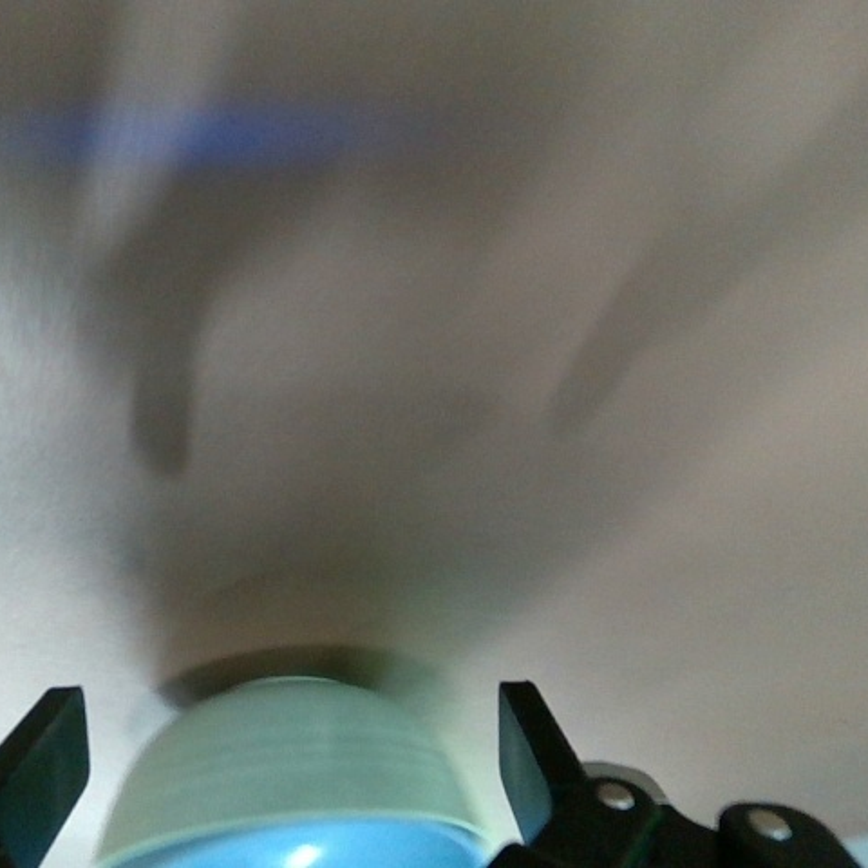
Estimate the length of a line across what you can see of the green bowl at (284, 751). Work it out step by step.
True size ≈ 11.2 cm
Opposite edges: (129, 772), (454, 772)
Apparent size = 454 - 129 = 325 px
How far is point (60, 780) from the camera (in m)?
0.13
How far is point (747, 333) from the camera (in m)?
0.16
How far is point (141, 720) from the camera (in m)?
0.28
